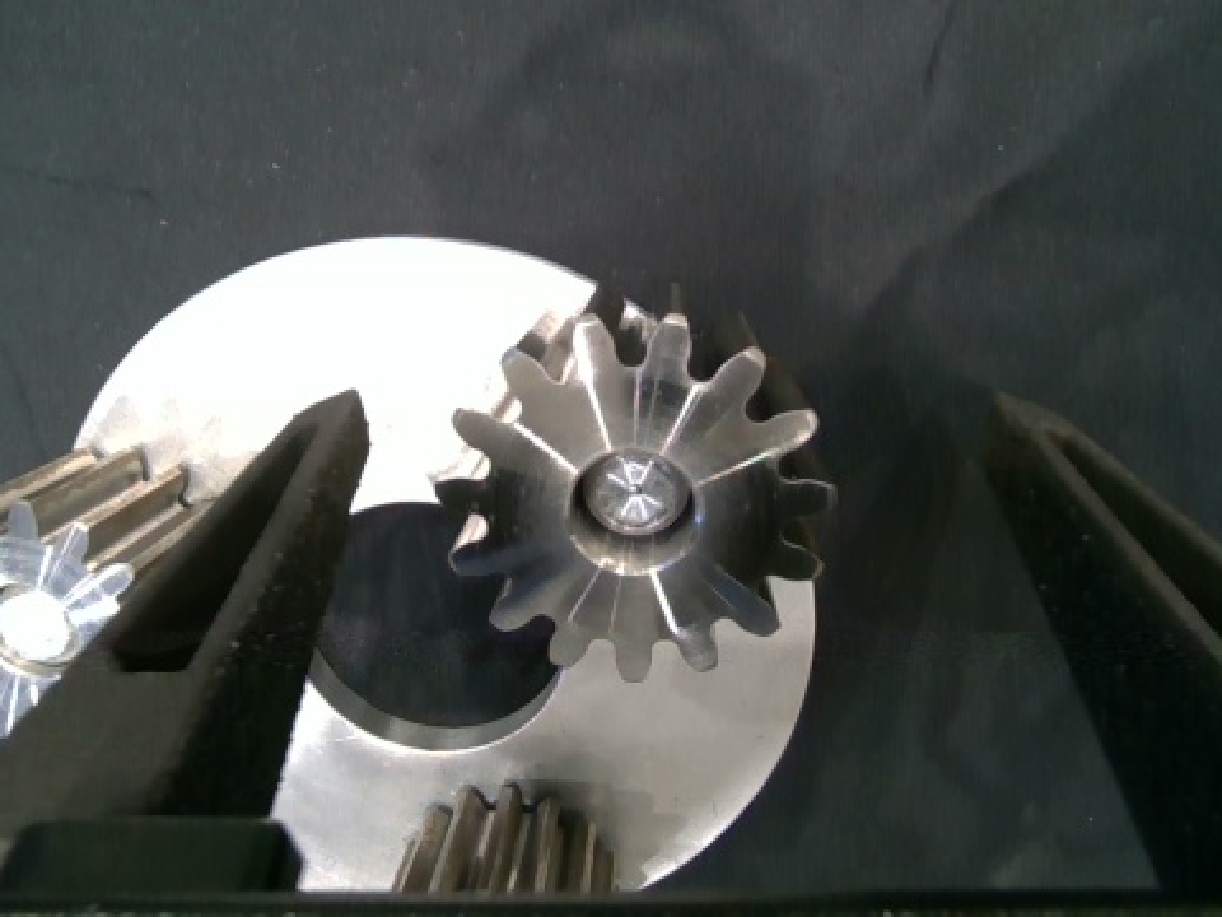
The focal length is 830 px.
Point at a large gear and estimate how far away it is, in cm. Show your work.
Position in the image: (635, 497)
Opposite edges: (604, 637), (676, 314)
Apparent size = sqrt((676 - 604)**2 + (637 - 314)**2) = 331 px
True size ~ 4.1 cm
Depth = focal length * true size / apparent size = 830 * 4.1 / 331 = 10.3 cm
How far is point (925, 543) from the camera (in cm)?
14.6
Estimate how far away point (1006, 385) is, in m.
0.14
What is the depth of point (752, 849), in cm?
16.8
